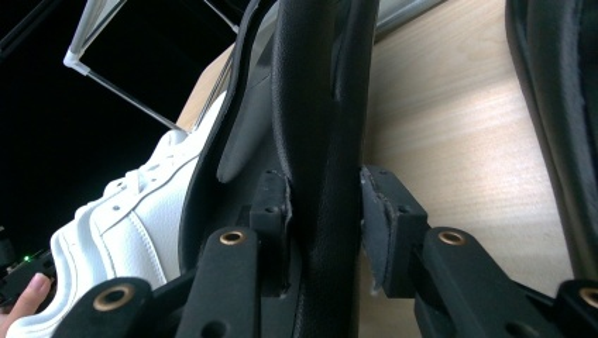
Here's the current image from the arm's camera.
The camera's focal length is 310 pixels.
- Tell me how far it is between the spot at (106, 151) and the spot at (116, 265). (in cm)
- About 124.5 cm.
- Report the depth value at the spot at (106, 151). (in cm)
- About 122.4 cm.
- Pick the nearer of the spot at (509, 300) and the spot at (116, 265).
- The spot at (509, 300).
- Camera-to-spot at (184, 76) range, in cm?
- About 160.6 cm.
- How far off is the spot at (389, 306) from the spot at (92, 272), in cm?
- About 17.0 cm.
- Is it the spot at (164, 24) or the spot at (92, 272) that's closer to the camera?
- The spot at (92, 272).
